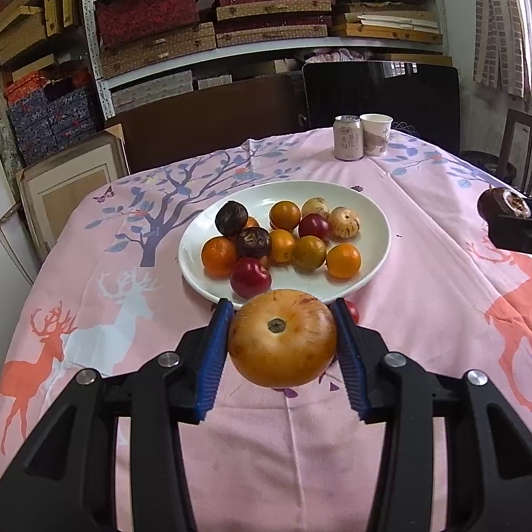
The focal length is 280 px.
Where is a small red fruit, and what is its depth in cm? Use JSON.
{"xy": [250, 279], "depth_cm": 27.2}
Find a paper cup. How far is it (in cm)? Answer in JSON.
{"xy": [375, 125], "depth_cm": 54.1}
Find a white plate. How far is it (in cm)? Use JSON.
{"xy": [373, 239], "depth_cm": 32.6}
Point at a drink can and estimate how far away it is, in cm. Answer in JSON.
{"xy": [347, 127], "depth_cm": 54.3}
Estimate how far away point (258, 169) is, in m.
0.586
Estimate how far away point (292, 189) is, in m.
0.438
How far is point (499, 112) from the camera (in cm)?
113.3
